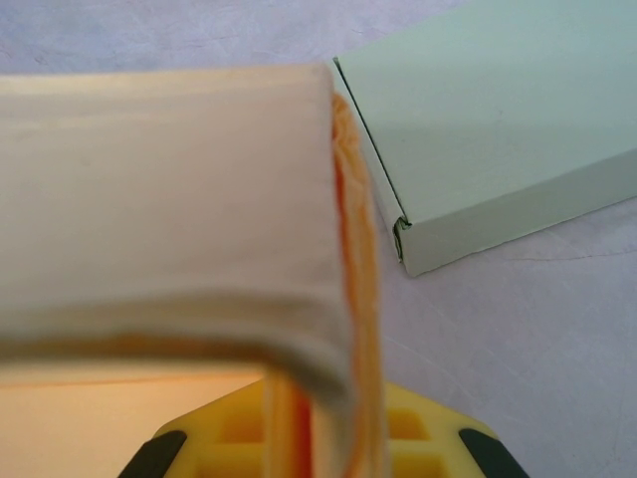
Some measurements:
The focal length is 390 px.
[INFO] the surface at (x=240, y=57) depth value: 27.4 cm.
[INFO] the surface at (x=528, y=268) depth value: 16.6 cm.
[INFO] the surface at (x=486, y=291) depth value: 16.7 cm.
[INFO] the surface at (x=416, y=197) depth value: 14.8 cm.
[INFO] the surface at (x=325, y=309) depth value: 9.3 cm.
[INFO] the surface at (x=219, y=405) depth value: 7.2 cm.
